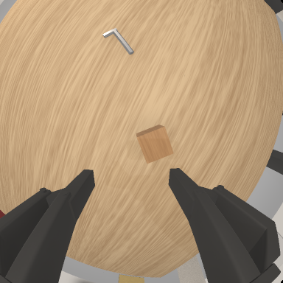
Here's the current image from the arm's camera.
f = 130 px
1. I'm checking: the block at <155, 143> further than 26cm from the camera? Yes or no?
no
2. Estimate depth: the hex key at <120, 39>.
The camera is 15.8cm from the hex key at <120, 39>.
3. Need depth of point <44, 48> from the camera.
The camera is 15.2cm from point <44, 48>.
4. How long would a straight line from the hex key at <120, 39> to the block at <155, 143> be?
Looks like 17.2cm.
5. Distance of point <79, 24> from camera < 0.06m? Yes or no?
no
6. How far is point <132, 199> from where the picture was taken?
I'd estimate 22.1cm.
